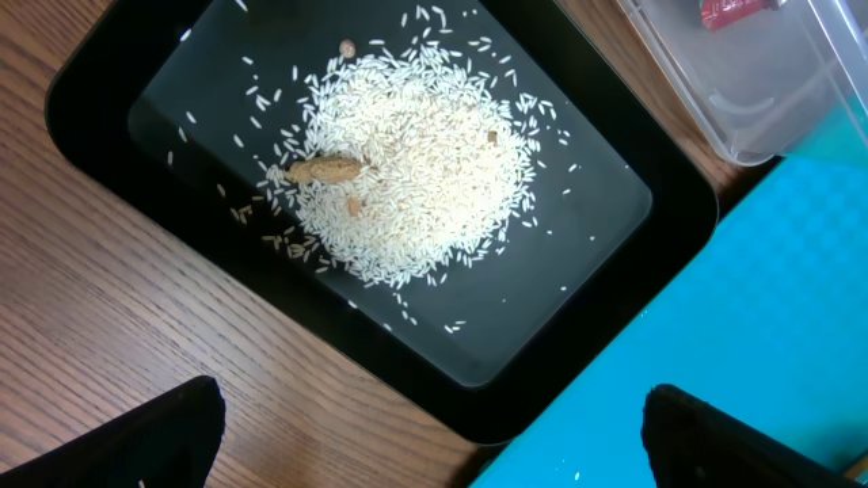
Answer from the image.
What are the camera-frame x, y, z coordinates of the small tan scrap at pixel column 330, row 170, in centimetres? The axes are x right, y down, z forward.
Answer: (-5.4, -3.8, 22.6)
